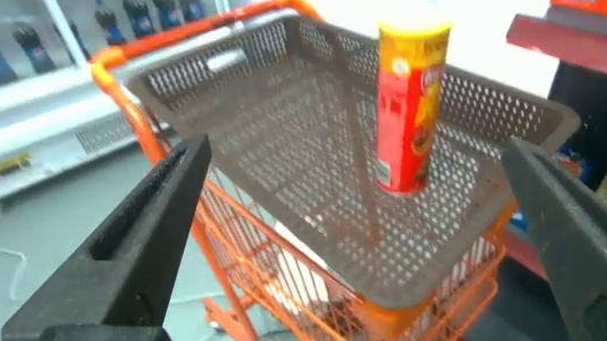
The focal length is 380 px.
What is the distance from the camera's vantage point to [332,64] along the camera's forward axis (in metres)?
0.635

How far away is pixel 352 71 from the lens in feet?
2.014

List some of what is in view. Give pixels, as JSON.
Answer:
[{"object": "basket", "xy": [223, 61]}, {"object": "can", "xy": [410, 107]}]

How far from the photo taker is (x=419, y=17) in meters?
0.316

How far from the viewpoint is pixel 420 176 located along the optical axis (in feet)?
1.373

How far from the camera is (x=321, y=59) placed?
0.652 meters
